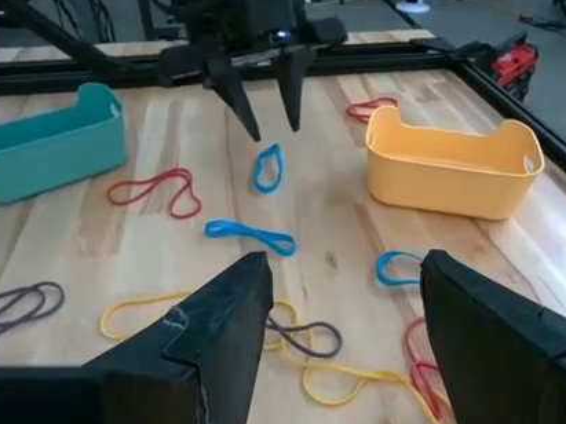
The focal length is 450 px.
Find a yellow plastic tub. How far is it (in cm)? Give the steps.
Position in the image: (439, 171)
Edge pixels: (368, 154), (538, 173)
Apparent span = √((538 - 368)² + (173 - 154)²) = 171 px
Actual span ≈ 14.1 cm
Distance from the camera = focal length × actual span / apparent span = 450 × 14.1 / 171 = 37.1 cm
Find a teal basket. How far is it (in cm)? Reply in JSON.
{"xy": [17, 159], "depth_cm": 39.1}
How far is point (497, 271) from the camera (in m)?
0.362
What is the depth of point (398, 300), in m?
0.337
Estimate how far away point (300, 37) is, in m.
0.440
